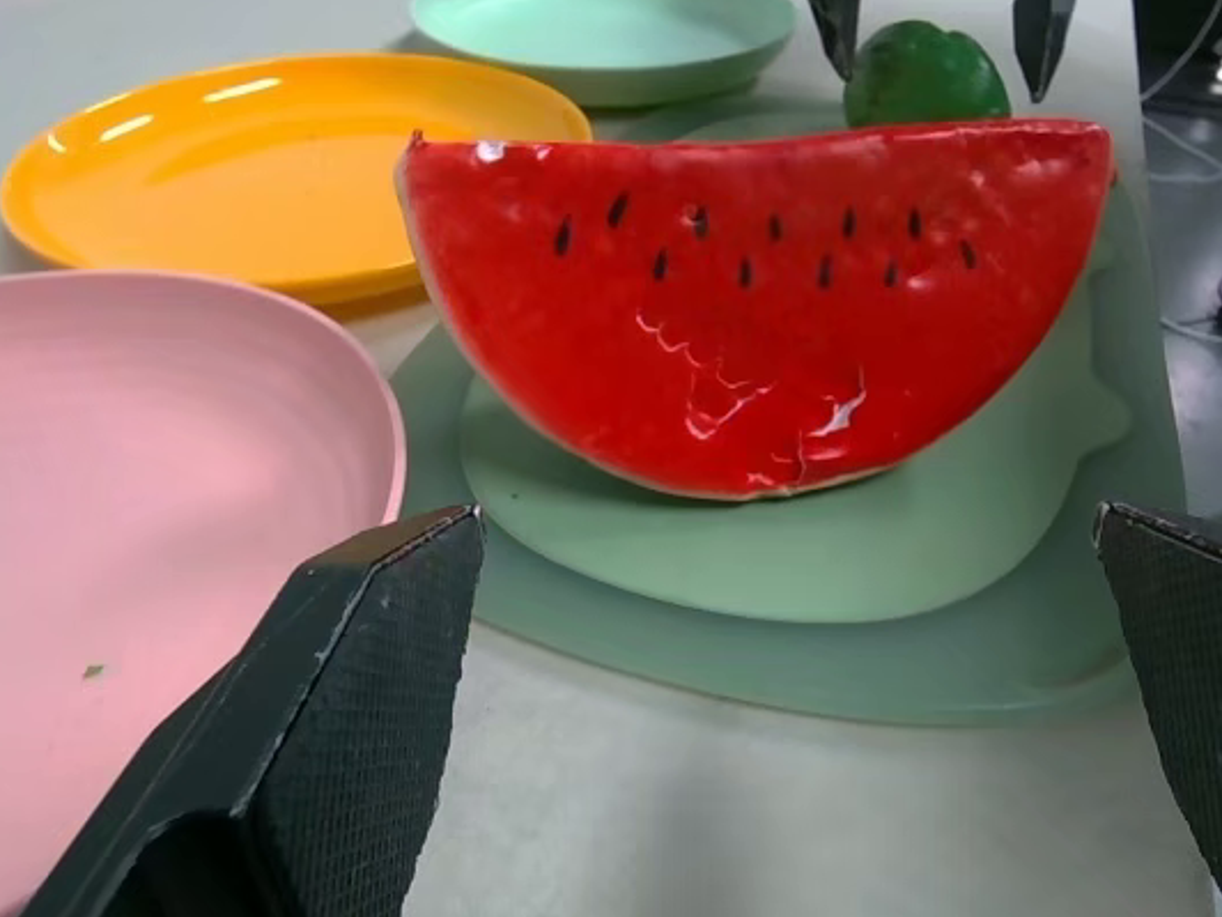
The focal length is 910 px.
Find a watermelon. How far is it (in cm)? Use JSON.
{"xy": [733, 320], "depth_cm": 19.5}
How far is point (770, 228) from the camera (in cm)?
19.1
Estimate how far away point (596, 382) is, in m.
0.193
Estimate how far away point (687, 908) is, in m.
0.148
